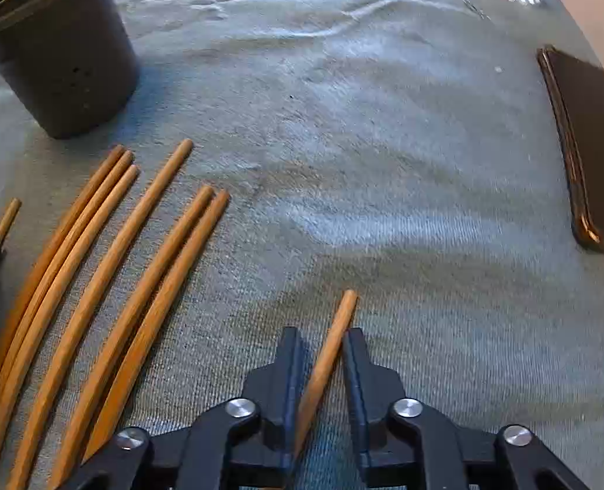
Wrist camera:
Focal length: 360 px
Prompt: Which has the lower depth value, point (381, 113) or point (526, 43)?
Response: point (381, 113)

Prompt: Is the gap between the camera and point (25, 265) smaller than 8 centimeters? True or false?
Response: false

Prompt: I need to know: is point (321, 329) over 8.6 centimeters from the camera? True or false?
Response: true

